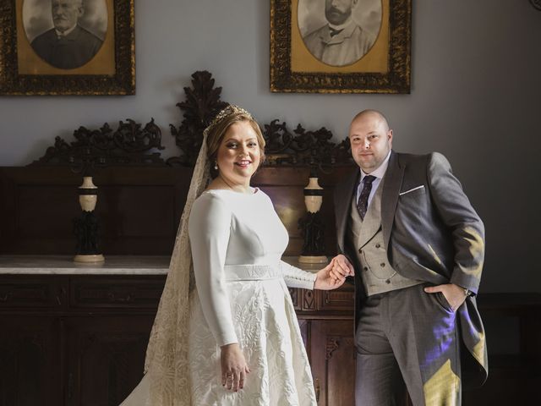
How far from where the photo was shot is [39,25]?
3.84 m

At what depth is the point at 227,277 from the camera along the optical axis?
7.27 feet

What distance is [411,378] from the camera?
2.53 m

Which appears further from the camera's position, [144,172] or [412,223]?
[144,172]

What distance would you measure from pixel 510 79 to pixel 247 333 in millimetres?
2504

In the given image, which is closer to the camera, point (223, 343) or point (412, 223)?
point (223, 343)

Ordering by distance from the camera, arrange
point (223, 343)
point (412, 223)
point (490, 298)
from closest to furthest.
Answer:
point (223, 343), point (412, 223), point (490, 298)

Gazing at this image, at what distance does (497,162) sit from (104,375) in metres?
2.54

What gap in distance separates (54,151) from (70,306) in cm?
103

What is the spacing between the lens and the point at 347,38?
12.4 feet

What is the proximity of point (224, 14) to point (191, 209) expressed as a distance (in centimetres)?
194

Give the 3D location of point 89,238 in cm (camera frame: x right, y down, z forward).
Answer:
(-101, 19, 355)

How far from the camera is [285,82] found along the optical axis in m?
3.79

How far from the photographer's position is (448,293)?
2.46m

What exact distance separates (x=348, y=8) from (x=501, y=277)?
1.84 metres

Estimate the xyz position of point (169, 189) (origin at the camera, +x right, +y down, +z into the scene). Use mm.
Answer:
(-602, -78, 3816)

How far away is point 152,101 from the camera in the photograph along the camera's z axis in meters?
3.85

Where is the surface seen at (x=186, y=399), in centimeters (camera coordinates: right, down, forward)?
(-29, 67, 219)

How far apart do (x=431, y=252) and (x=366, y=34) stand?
68.9 inches

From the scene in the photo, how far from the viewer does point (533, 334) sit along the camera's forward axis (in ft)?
11.8

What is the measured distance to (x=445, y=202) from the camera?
2498mm

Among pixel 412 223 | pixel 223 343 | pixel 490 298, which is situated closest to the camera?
pixel 223 343
